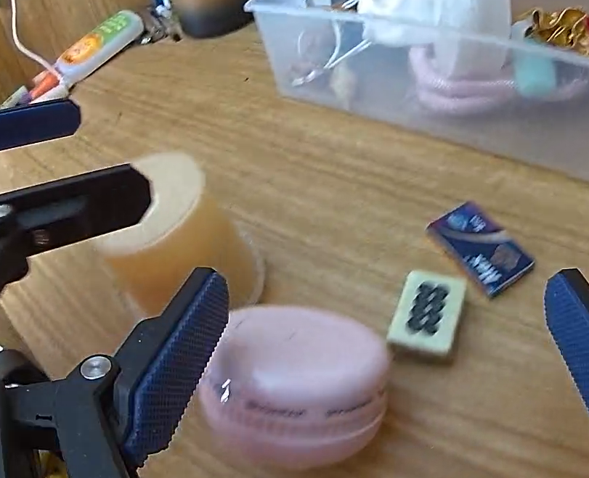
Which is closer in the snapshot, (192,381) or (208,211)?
(192,381)

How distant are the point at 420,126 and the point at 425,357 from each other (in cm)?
14.1

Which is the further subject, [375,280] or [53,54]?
[53,54]

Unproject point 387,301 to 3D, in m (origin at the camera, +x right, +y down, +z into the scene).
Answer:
(0.040, 0.028, 0.193)

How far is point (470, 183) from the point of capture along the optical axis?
22.2cm

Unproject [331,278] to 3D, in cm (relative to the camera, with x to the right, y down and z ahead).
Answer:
(1.7, 1.9, 20.8)

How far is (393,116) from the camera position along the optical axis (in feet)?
0.845

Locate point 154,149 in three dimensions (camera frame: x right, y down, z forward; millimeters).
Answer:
(-102, -60, 308)

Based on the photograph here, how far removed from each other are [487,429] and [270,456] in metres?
0.079

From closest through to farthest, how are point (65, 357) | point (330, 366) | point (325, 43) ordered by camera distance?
1. point (330, 366)
2. point (65, 357)
3. point (325, 43)

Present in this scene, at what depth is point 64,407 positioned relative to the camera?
6.9 centimetres

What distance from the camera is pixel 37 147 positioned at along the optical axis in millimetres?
358

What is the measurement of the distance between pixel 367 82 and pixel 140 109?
20.3 cm

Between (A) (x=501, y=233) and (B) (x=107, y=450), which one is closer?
(B) (x=107, y=450)

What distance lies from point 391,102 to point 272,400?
191 mm

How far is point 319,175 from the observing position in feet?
0.826

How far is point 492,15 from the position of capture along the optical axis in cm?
18.8

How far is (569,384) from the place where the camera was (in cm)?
14.5

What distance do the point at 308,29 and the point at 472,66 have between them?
0.101m

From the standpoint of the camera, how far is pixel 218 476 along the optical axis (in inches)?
6.34

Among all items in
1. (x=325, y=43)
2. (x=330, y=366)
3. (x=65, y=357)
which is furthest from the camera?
(x=325, y=43)

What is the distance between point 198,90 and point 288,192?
0.511ft

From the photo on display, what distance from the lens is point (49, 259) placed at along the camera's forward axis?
0.261m
